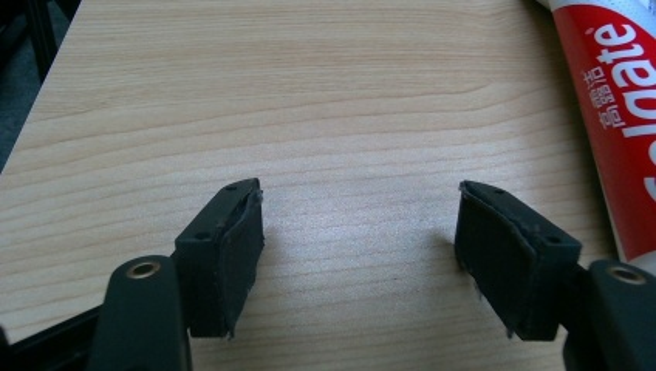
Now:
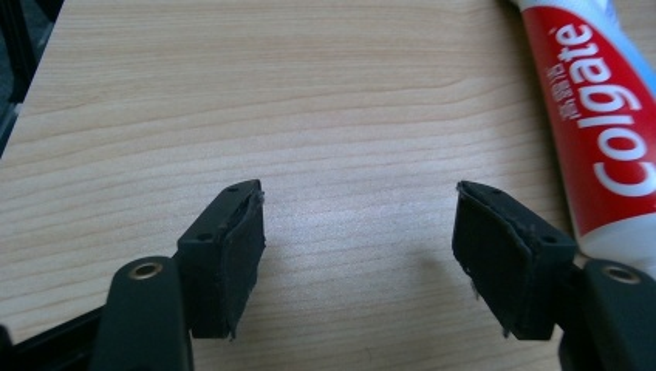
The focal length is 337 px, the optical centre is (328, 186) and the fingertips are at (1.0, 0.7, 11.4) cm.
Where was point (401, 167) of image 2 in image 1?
[420, 179]
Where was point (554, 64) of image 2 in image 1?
[592, 67]
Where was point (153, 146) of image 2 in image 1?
[159, 153]
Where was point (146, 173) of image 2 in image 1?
[149, 182]
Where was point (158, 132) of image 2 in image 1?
[164, 138]
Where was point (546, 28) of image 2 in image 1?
[581, 28]
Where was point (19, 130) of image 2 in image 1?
[25, 136]
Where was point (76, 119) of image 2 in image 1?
[82, 125]
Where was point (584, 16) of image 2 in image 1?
[626, 14]
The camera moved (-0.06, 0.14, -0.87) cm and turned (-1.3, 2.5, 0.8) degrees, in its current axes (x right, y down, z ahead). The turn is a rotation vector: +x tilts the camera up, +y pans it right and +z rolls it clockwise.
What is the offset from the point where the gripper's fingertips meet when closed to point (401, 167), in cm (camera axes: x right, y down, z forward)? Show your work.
Match in image 1: (420, 179)
Lens distortion: small
Without the rotation = (420, 179) rotated by (1.3, -2.5, -0.8) degrees = (404, 170)
Disparity in x = 404 − 401 = 3 px, too small to triangulate
Estimated depth ≈ 13.0 cm
Right of the camera = (x − centre x) × depth / focal length = (401 − 328) × 13.0 / 337 = 2.8 cm
Down from the camera = (y − centre y) × depth / focal length = (167 − 186) × 13.0 / 337 = -0.7 cm
From the fingertips = (right, down, depth) − fingertips = (2.8, -0.7, 13.0) − (1.0, 0.7, 11.4) = (1.8, -1.4, 1.6) cm
Between the fingers? no
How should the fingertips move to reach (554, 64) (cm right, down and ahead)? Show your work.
Match in image 1: (592, 67)
Lens distortion: small
Without the rotation = (592, 67) rotated by (1.3, -2.5, -0.8) degrees = (569, 59)
Disparity in x = 569 − 554 = 15 px
Pixels from centre = 569 − 328 = 241 px
Depth = (focal length × move right − pixels from centre × move ahead) / disparity = (337 × (-0.06) − 241 × (-0.87)) / 15 = (-20.22 − (-209.67)) / 15 = 189.45 / 15 = 12.6 cm
Right of the camera = (x − centre x) × depth / focal length = (554 − 328) × 12.6 / 337 = 8.4 cm
Down from the camera = (y − centre y) × depth / focal length = (64 − 186) × 12.6 / 337 = -4.6 cm
From the fingertips = (right, down, depth) − fingertips = (8.4, -4.6, 12.6) − (1.0, 0.7, 11.4) = (7.4, -5.3, 1.2) cm
Between the fingers? no
